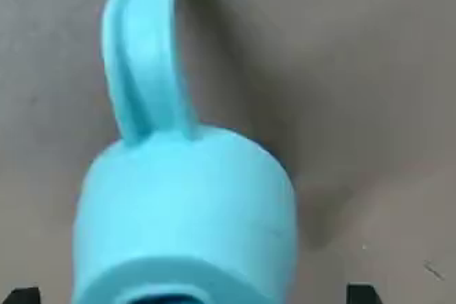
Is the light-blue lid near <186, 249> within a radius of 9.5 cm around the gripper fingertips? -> Yes.
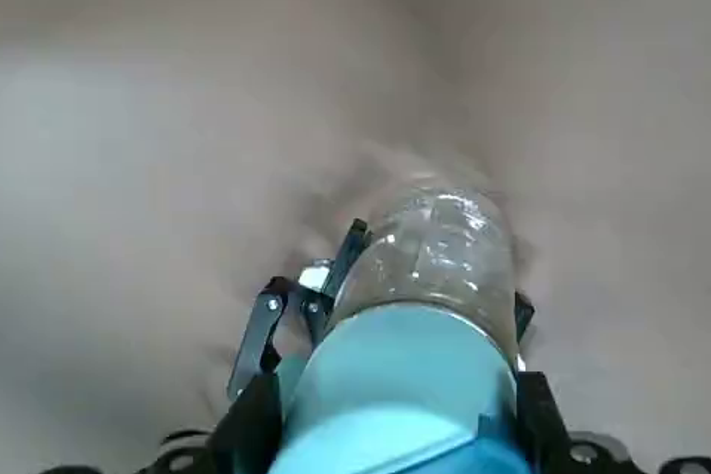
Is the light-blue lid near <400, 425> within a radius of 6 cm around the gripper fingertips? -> Yes.
